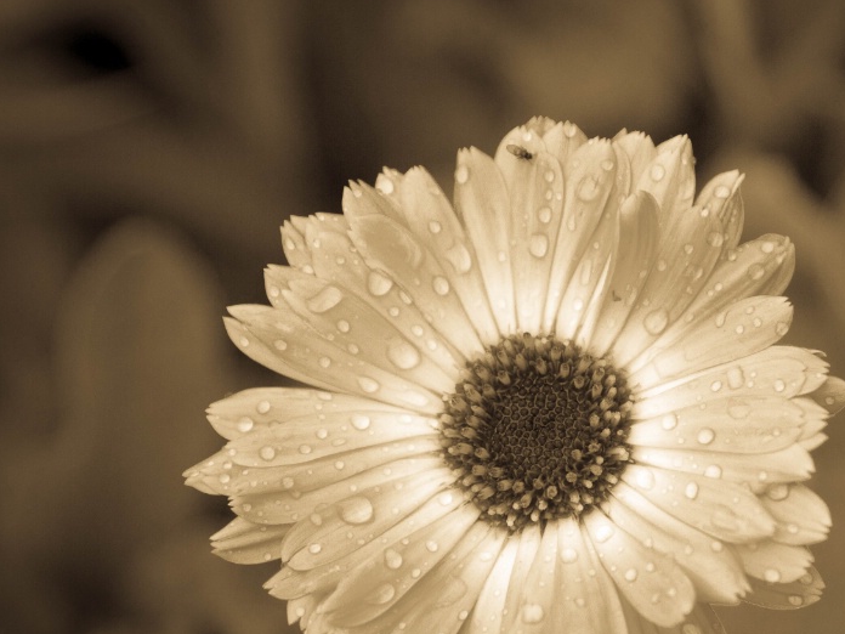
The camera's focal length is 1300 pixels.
Find the true width of the flower center disc near x=537, y=430. (Unit: centimeters) Just the number.
1.9
